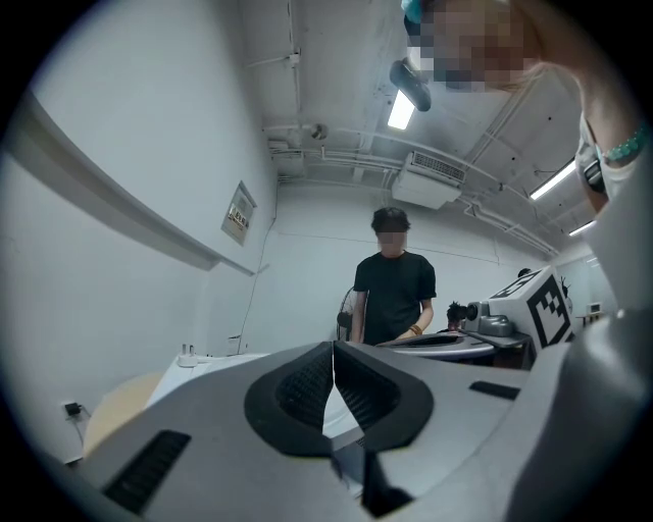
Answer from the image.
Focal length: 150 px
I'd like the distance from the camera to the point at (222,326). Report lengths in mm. 1291 mm.
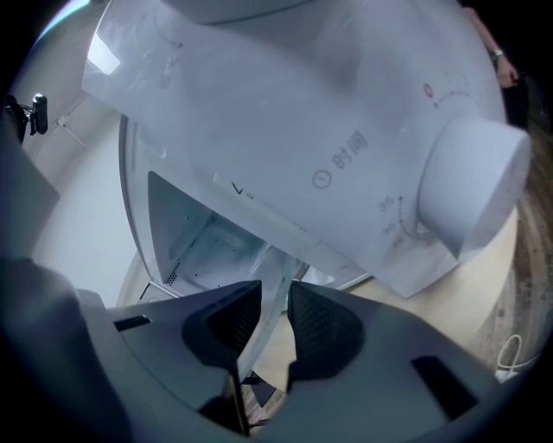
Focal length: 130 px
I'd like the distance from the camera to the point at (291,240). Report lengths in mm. 83 mm.
